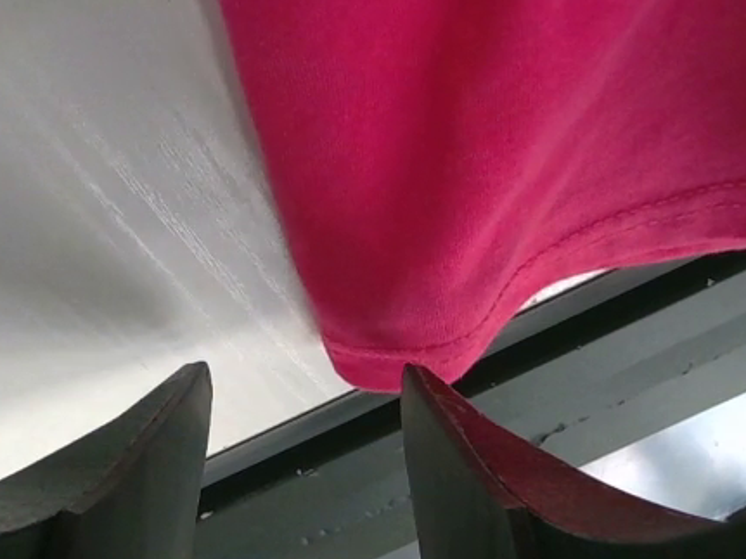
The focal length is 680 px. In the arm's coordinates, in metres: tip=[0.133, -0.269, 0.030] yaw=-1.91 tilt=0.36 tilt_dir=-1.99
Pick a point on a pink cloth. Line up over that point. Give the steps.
Pink cloth: at (520, 80)
Spot straight below the gripper: (277, 316)
Offset right in the picture ≈ 0.036 m
Offset up in the picture ≈ 0.067 m
Picture right, in the arm's axes = (cos(yaw), sin(yaw)) = (cos(-1.91), sin(-1.91)) = (-0.333, -0.943)
Picture up, in the arm's axes = (-sin(yaw), cos(yaw)) = (0.943, -0.333)
Move = offset right × picture right + offset up × picture up = 0.036 × (-0.333, -0.943) + 0.067 × (0.943, -0.333) = (0.051, -0.056) m
Goal = tip + move = (0.133, -0.269) + (0.051, -0.056) = (0.184, -0.325) m
Length of the move = √(0.051² + (-0.056)²) = 0.076 m
Already lined up (within 0.02 m)? 0.076 ≥ 0.02, so no
